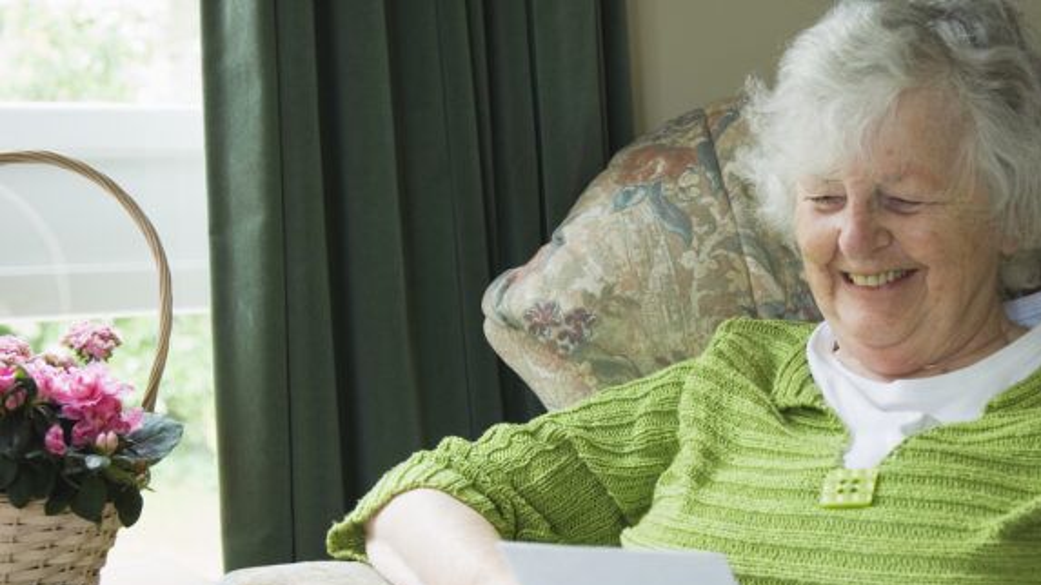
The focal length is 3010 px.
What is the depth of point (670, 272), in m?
2.24
